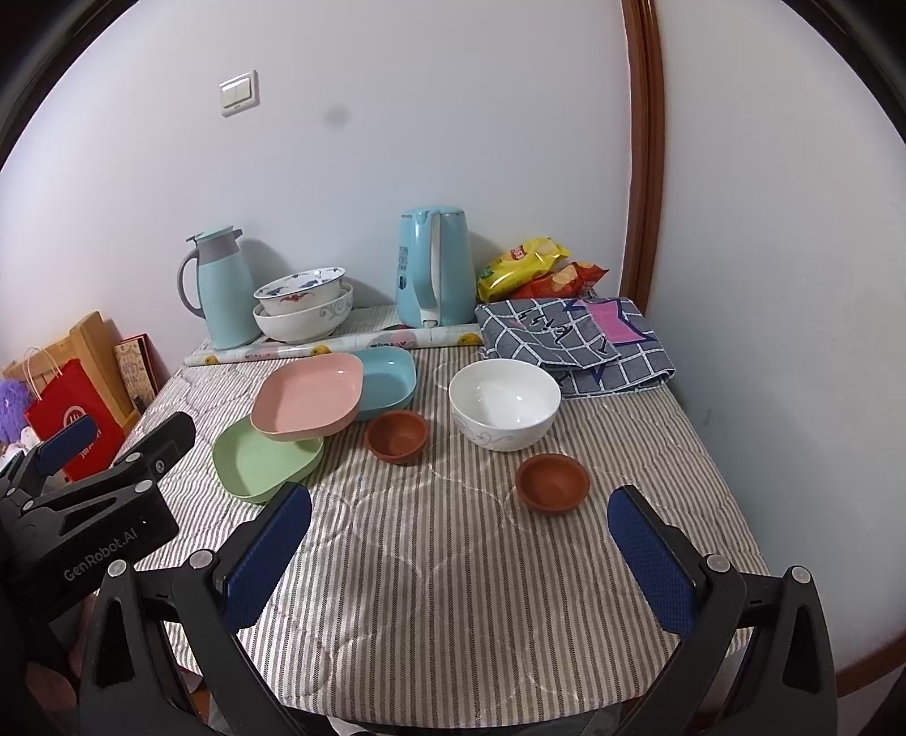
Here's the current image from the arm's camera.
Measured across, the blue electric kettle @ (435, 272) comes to 5.0 in.
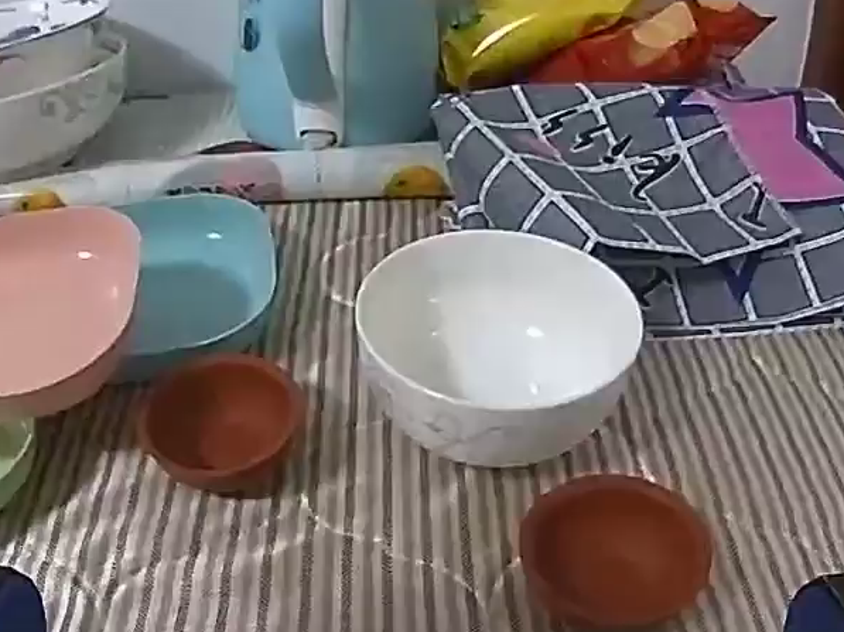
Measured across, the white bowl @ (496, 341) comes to 4.7 in.
